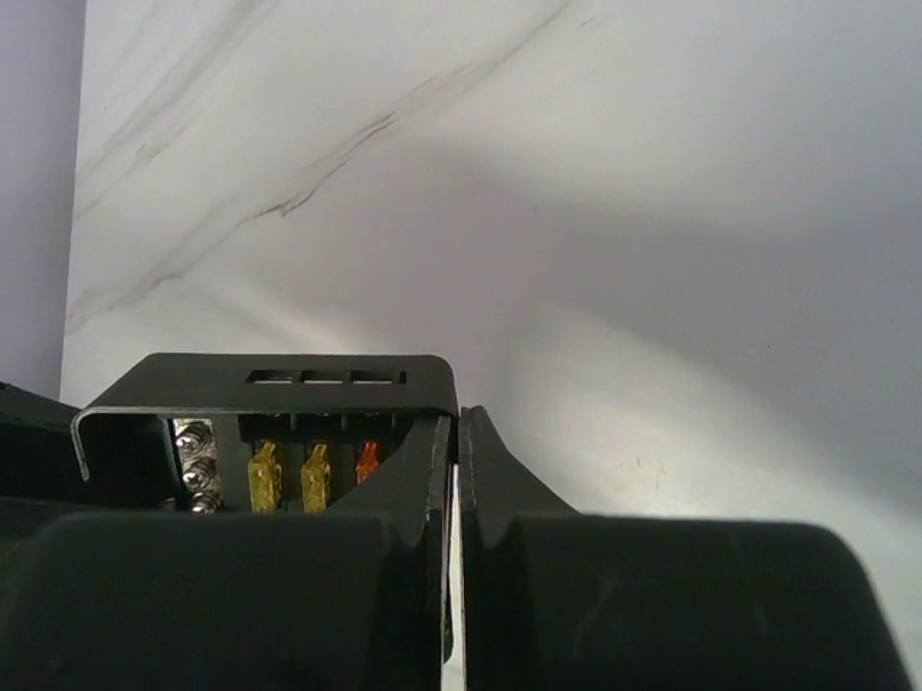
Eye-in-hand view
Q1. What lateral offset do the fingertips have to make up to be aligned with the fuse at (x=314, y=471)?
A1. Estimate: 3.2 cm left.

